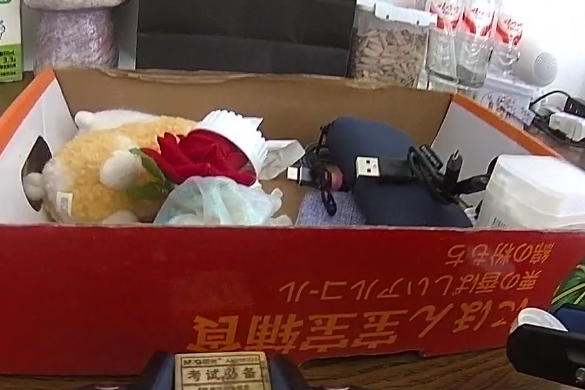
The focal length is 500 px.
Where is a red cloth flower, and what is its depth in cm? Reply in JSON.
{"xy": [200, 154], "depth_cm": 21.3}
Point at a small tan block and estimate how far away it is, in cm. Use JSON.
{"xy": [218, 386], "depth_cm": 13.0}
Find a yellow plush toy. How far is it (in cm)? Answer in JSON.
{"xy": [88, 178], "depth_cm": 22.7}
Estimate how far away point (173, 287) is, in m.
0.162
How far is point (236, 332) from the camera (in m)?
0.177
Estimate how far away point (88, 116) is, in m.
0.305
